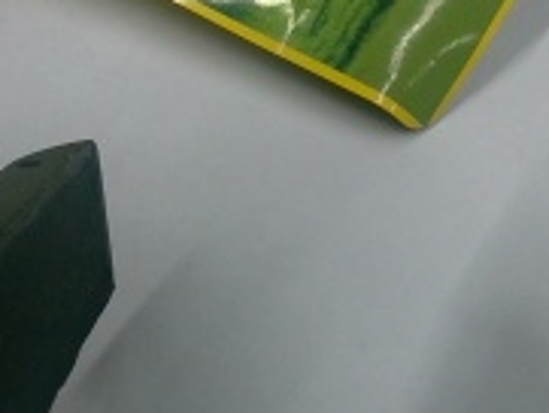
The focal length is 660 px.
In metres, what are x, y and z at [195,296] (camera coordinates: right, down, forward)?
(-0.013, 0.015, 0.112)

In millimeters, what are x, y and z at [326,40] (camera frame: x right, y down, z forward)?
(10, -32, 127)

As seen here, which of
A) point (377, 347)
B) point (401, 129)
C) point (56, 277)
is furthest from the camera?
point (401, 129)

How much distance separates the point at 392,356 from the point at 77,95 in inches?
3.05

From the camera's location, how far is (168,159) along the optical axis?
0.407 feet

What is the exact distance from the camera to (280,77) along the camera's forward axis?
0.438 ft

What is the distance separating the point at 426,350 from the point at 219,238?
0.04 metres

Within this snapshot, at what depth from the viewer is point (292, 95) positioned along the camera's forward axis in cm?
13.1

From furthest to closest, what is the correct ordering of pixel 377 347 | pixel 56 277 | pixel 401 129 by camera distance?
pixel 401 129 > pixel 377 347 > pixel 56 277

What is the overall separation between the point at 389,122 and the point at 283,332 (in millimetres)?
47

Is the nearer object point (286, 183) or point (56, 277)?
point (56, 277)

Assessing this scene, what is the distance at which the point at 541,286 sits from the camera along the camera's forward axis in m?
0.11

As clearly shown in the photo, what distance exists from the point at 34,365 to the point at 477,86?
0.327ft

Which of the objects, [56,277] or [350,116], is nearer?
[56,277]

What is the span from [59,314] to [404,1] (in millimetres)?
87

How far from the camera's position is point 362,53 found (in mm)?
126

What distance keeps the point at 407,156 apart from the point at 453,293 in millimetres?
28

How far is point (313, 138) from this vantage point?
4.99 inches

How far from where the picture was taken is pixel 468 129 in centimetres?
12.8

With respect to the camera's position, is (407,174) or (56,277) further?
(407,174)

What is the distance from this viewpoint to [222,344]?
0.353 feet

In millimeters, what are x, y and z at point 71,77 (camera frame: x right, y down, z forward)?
(-40, -25, 133)

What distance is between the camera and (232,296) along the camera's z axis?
0.11m
